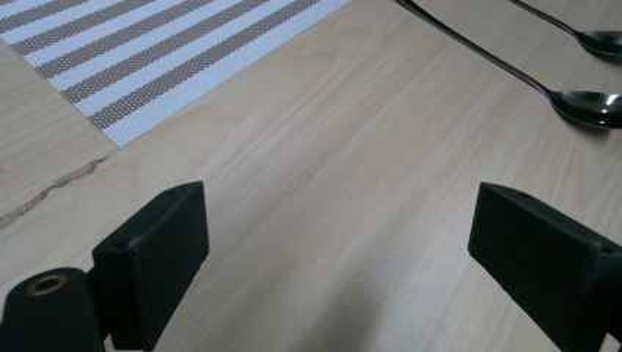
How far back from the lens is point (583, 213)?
17.1 cm.
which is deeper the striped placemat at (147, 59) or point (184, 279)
The striped placemat at (147, 59).
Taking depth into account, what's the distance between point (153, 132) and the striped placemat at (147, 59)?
5.3 cm.
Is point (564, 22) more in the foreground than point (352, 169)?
No.
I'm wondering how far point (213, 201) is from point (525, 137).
18.6 cm.
